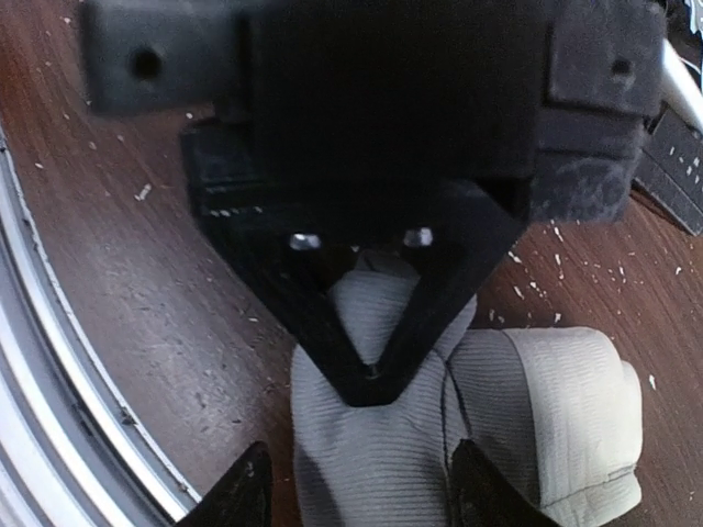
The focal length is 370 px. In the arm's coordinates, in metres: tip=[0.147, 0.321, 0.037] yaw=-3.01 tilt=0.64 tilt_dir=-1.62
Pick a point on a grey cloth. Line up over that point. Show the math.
Grey cloth: pixel (374, 450)
Spot straight below the gripper: (358, 452)
Offset right in the image ~ 0.004 m
Offset up in the image ~ 0.000 m
Image right, in the arm's axes = (cos(yaw), sin(yaw)) = (cos(-3.01), sin(-3.01)) = (-0.991, -0.131)
Image up, in the arm's axes = (-sin(yaw), cos(yaw)) = (0.131, -0.991)
Move = offset right * image right + offset up * image up = 0.004 * (-0.991, -0.131) + 0.000 * (0.131, -0.991) = (-0.004, -0.001) m
Target = tip + move = (0.147, 0.321) + (-0.004, -0.001) = (0.143, 0.320) m
Distance to move = sqrt((-0.004)**2 + (-0.001)**2) = 0.004 m
Lined up already (within 0.02 m)? 0.004 < 0.02, so yes
